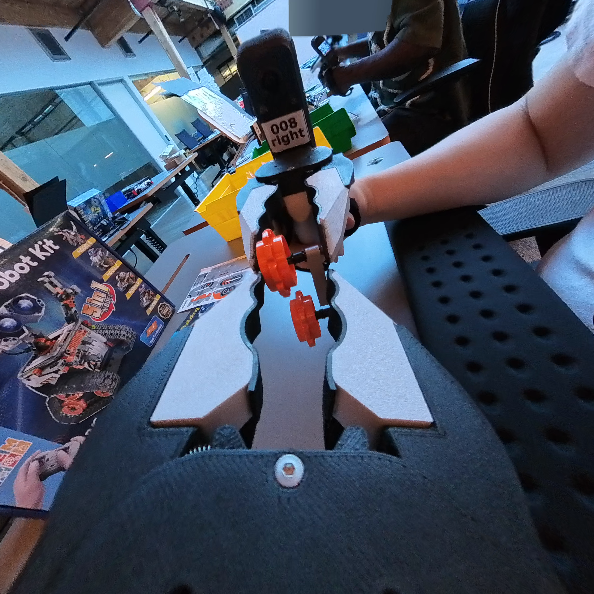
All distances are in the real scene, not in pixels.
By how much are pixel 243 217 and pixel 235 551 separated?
16.8cm

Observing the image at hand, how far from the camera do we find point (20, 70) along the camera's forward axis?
11.943 ft

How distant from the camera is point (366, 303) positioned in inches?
4.17

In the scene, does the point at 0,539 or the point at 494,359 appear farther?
the point at 0,539

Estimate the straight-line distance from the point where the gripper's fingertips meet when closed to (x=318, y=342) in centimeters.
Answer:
14.7

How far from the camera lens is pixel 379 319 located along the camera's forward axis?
3.79 inches

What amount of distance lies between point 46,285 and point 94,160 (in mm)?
5724

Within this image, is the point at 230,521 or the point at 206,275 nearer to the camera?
the point at 230,521

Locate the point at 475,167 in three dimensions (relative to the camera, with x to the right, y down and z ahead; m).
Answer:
(0.194, -0.141, 0.271)

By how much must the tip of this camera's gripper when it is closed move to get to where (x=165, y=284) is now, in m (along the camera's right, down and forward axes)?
(-0.323, -0.017, 0.462)

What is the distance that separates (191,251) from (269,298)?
0.423 m

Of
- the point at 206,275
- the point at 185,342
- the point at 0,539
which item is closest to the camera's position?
the point at 185,342

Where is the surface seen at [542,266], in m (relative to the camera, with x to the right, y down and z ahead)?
(0.237, -0.029, 0.240)

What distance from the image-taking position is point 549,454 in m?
0.132

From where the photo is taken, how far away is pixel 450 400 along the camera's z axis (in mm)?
67

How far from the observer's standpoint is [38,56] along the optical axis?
390.3 centimetres

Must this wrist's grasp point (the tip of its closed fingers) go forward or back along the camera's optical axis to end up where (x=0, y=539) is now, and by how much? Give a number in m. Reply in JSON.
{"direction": "forward", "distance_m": 0.142}

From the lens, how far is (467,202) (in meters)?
0.291

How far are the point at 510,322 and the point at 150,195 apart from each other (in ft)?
8.546

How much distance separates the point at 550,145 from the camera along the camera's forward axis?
0.255 meters

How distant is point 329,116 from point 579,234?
608 millimetres

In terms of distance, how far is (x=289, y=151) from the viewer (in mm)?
245

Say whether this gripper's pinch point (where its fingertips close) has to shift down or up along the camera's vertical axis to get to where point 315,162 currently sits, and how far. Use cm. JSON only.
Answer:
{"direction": "up", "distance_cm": 9.7}

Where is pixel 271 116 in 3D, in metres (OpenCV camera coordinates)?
(-0.022, -0.156, 0.215)

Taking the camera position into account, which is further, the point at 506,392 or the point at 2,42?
the point at 2,42

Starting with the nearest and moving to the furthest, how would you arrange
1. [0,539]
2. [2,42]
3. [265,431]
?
[265,431]
[0,539]
[2,42]

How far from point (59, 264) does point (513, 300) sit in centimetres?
51.1
